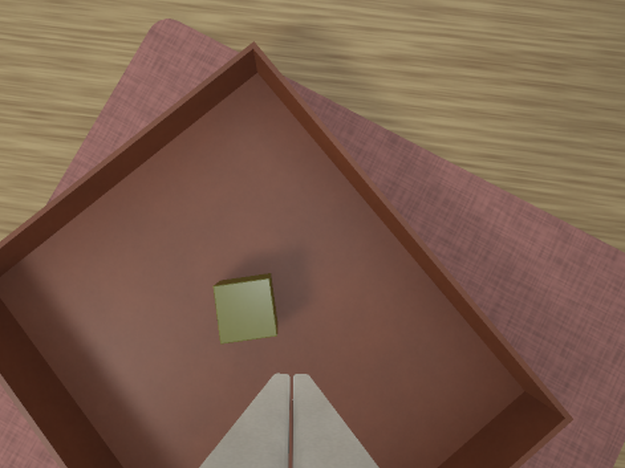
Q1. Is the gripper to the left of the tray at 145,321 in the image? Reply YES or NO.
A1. NO.

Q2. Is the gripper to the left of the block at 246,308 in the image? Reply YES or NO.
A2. NO.

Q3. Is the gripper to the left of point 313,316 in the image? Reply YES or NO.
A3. YES.

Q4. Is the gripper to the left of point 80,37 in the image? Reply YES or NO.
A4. NO.

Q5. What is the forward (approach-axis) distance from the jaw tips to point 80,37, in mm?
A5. Approximately 157 mm.

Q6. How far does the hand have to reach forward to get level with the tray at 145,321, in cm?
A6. Approximately 13.6 cm.

